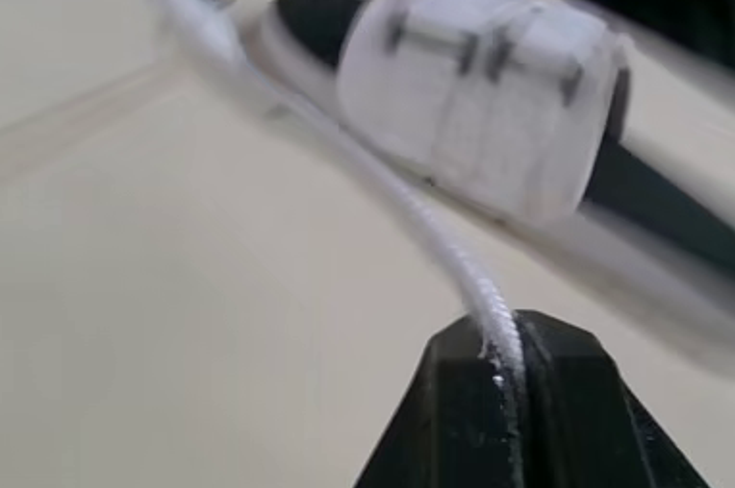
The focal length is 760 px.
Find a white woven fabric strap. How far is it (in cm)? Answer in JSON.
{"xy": [472, 81], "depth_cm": 28.7}
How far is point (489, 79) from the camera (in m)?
0.286
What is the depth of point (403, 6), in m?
0.295
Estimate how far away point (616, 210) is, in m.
0.306
